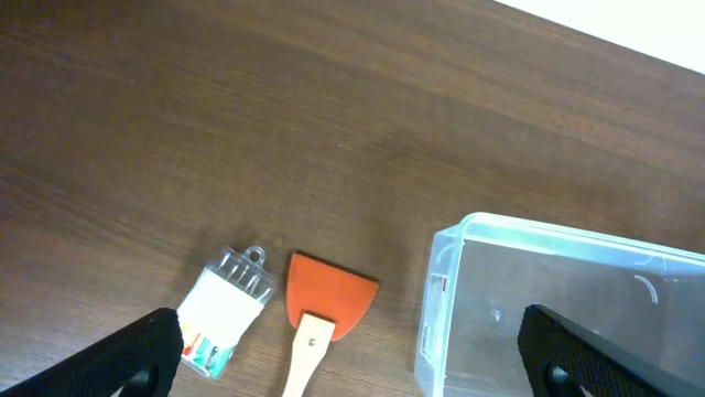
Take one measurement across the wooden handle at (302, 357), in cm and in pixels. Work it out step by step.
Actual size ≈ 2.8 cm
Edges: (292, 353), (318, 363)
Size in pixels = √((318 - 292)² + (363 - 353)²) = 28 px
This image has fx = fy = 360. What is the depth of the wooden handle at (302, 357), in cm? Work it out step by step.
Distance = focal length × actual size / size in pixels = 360 × 2.8 / 28 = 36.0 cm
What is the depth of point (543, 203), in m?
0.42
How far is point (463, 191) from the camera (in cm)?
41.3
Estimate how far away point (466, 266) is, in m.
0.40
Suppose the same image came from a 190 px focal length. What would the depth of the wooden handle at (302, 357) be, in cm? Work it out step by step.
Distance = focal length × actual size / size in pixels = 190 × 2.8 / 28 = 19.0 cm
